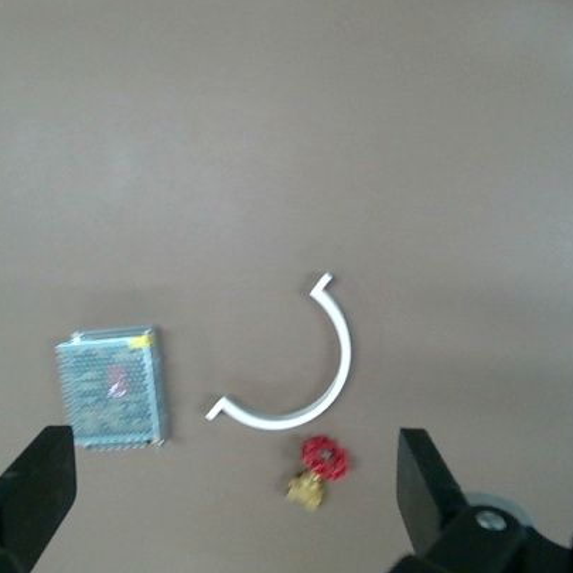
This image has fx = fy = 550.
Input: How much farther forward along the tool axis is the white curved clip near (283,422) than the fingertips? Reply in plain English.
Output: 40.5 centimeters more.
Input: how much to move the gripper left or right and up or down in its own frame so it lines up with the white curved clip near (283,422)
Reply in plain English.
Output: Move 2.4 centimeters to the right and 15.6 centimeters down.
